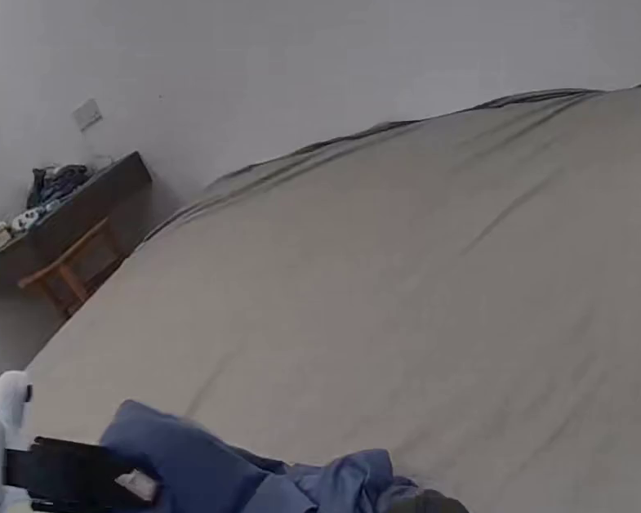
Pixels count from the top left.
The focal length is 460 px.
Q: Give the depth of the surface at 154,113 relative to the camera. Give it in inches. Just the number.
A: 67.7
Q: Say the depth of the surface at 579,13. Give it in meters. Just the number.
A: 0.989
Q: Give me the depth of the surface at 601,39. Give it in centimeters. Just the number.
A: 100.0
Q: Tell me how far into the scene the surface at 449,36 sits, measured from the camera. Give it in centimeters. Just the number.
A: 117.8
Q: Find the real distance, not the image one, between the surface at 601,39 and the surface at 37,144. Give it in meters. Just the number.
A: 2.419
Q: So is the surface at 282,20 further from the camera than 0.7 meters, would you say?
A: Yes.
